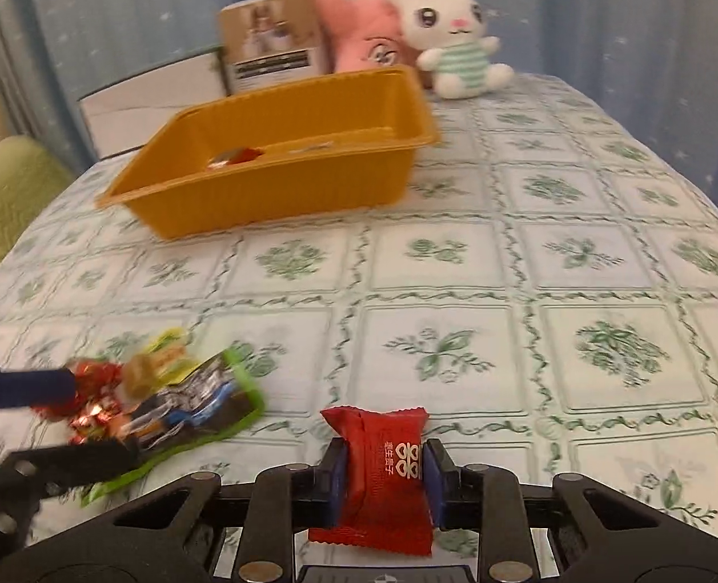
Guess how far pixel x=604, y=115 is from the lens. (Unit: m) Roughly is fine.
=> 0.45
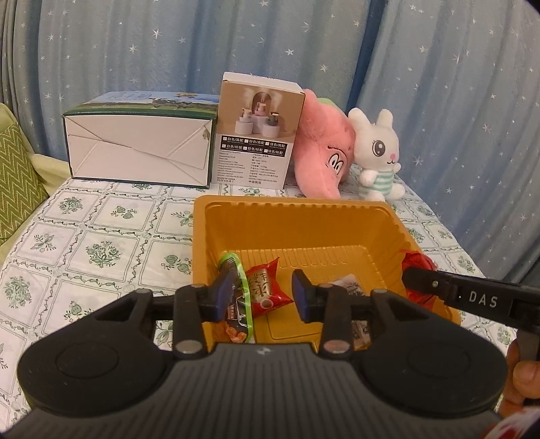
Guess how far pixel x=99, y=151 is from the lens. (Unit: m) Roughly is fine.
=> 0.35
